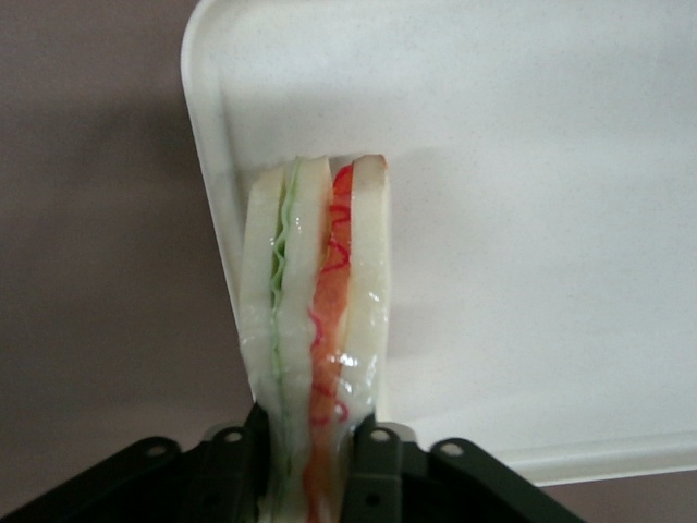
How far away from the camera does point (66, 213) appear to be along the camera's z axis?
180 mm

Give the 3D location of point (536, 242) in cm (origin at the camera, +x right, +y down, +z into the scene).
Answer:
(8.7, -1.2, 19.7)

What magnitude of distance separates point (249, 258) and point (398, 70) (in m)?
0.094

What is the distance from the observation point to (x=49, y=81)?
6.25 inches

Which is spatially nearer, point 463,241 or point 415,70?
point 415,70

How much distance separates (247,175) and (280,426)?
0.101 m

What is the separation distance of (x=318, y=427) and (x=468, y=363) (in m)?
0.127

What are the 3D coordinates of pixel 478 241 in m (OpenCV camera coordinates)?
(0.059, -0.012, 0.195)

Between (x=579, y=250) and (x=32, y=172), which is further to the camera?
(x=579, y=250)

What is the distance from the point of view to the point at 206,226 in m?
0.186

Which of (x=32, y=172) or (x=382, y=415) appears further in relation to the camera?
(x=382, y=415)

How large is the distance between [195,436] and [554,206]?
0.728ft

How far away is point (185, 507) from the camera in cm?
8.4

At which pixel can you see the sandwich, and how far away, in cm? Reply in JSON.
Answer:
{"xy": [316, 327], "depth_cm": 12.4}

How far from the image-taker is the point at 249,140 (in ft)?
0.549

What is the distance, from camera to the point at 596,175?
0.609 feet

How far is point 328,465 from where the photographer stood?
119 millimetres

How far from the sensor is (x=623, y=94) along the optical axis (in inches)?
6.77
